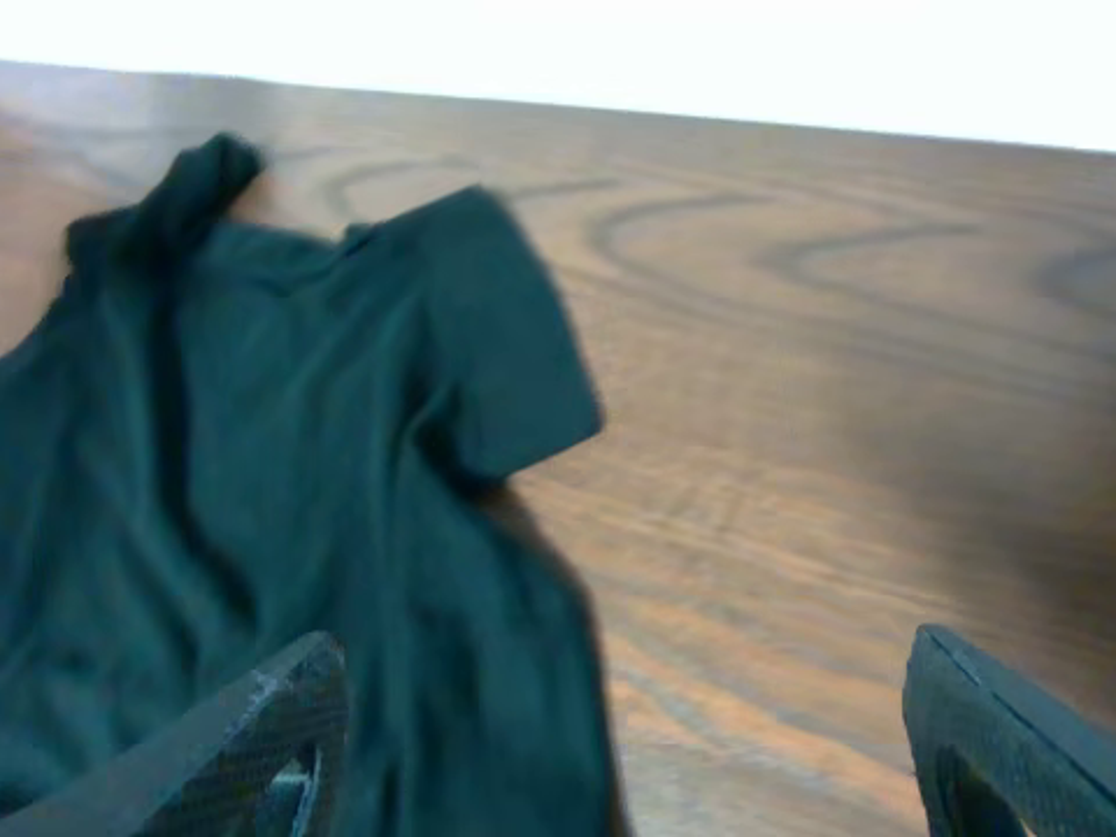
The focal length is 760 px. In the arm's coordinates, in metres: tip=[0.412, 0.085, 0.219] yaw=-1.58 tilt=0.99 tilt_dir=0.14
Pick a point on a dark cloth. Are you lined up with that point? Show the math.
Dark cloth: at (180, 491)
Going straight down, the gripper lands at: (753, 813)
Error right in the image ≈ -0.302 m
Error up in the image ≈ 0.160 m
Image right, in the arm's axes = (cos(yaw), sin(yaw)) = (cos(-1.58), sin(-1.58)) = (-0.009, -1.000)
Image up, in the arm's axes = (-sin(yaw), cos(yaw)) = (1.000, -0.009)
Move = error right × image right + error up × image up = -0.302 × (-0.009, -1.000) + 0.160 × (1.000, -0.009) = (0.163, 0.301) m
Goal = tip + move = (0.412, 0.085) + (0.163, 0.301) = (0.575, 0.386) m
Length of the move = √(0.163² + 0.301²) = 0.342 m
Lined up (within 0.02 m)? 0.342 ≥ 0.02, so no
